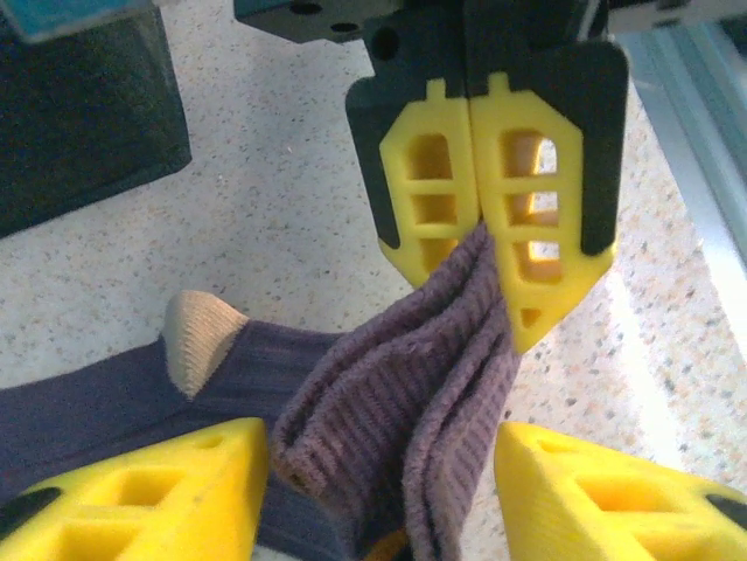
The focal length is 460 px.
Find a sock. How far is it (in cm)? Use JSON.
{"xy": [388, 429], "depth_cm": 9.6}
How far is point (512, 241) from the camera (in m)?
0.095
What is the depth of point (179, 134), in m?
0.270
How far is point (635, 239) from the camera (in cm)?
20.4
